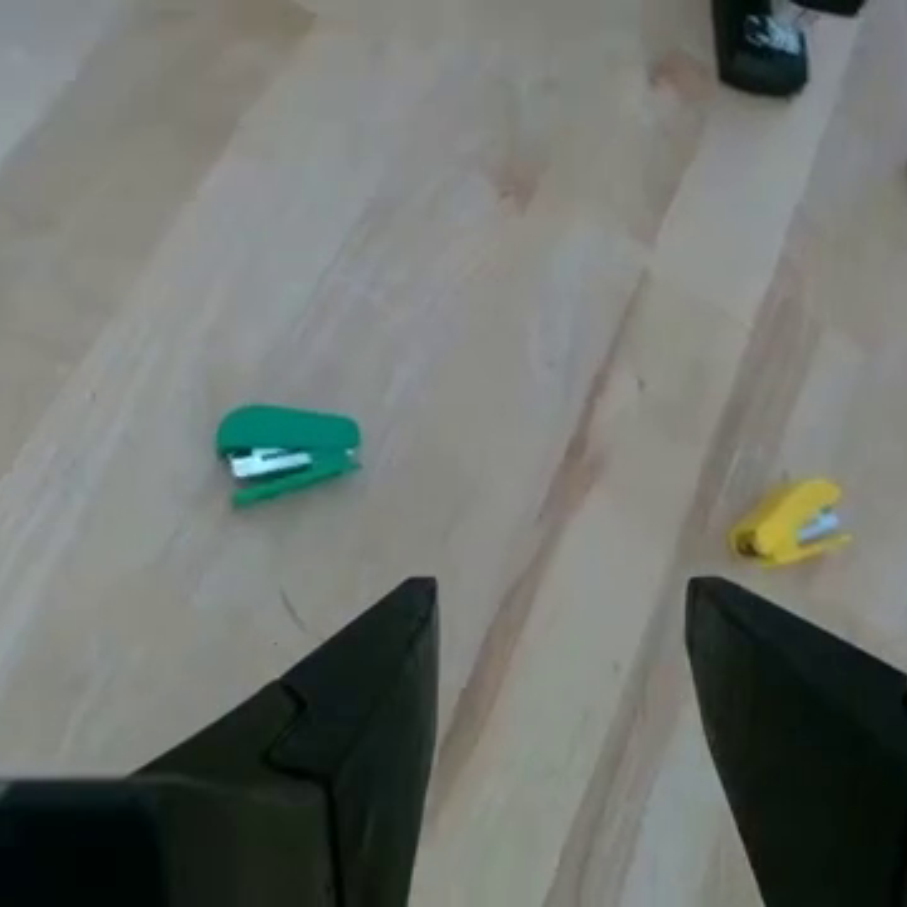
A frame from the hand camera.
Query: Once the photo is flipped top to bottom, which side of the frame holds the stapler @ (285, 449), right or left?
a: left
b: right
Result: a
Query: If you kept only the pixel columns with index above width / 2, would the stapler still be visible?
a: no
b: yes
Result: a
